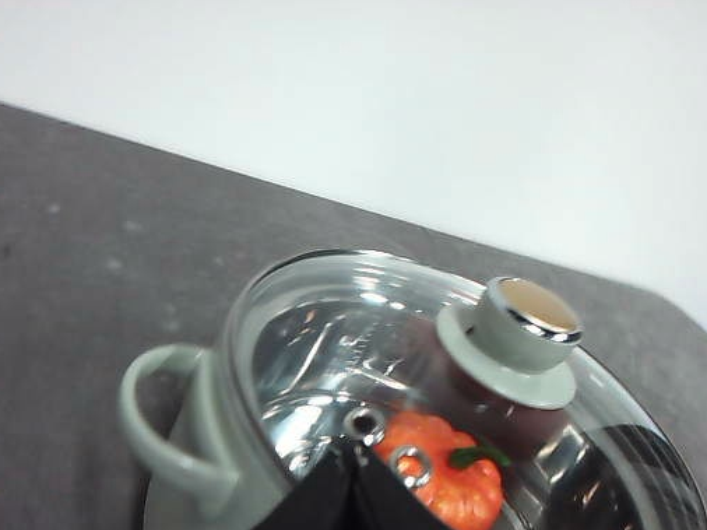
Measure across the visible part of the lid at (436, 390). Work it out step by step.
True size ≈ 24.0 cm
Edge pixels: (237, 304), (704, 506)
Size in the image = √((704 − 237)² + (506 − 304)²) = 509 px
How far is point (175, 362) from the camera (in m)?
0.265
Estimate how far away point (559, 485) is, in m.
0.369
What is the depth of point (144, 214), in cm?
59.6
